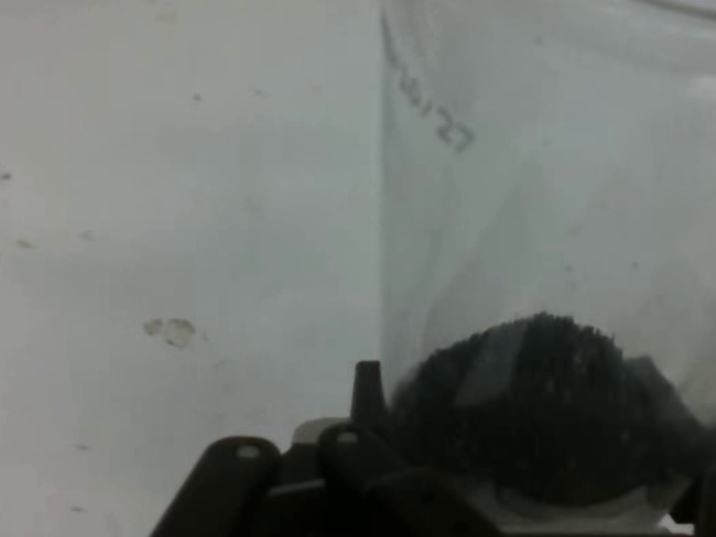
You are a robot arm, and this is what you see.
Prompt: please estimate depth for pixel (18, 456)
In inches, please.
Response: 12.2 in

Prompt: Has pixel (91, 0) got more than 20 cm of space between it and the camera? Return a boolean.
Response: True

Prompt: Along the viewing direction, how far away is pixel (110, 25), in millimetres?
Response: 425 mm

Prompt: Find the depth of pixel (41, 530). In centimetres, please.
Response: 29.6 cm

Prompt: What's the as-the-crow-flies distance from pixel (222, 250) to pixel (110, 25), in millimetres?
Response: 157 mm

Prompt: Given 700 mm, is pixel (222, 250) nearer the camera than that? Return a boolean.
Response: True

